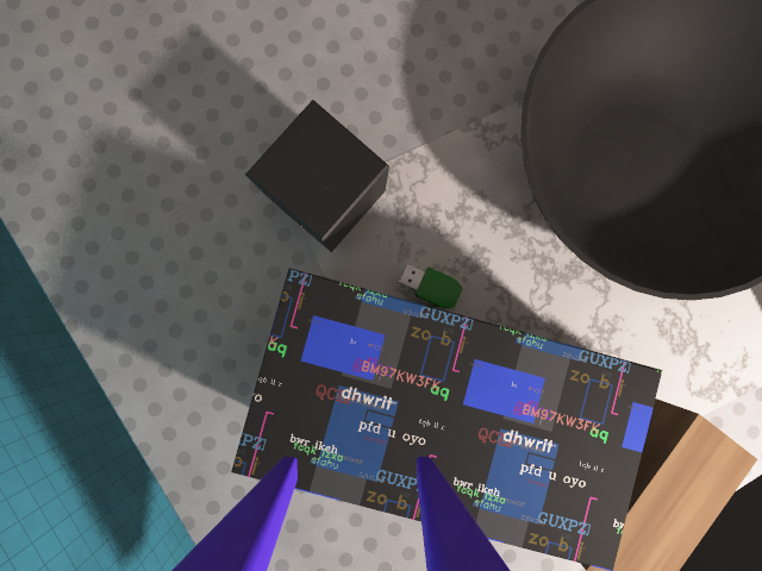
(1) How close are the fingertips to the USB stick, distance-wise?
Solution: Roughly 0.129 metres
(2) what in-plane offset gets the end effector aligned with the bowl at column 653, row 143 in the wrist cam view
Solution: Right by 0.173 metres, up by 0.122 metres
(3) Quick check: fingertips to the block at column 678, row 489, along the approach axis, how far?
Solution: Roughly 0.064 metres
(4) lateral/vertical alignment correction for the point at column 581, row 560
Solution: Right by 0.091 metres, down by 0.066 metres
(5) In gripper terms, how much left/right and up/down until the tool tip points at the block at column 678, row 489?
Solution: Right by 0.150 metres, down by 0.053 metres
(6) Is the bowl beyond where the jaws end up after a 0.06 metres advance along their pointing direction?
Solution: Yes
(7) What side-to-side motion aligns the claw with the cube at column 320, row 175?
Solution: Left by 0.023 metres
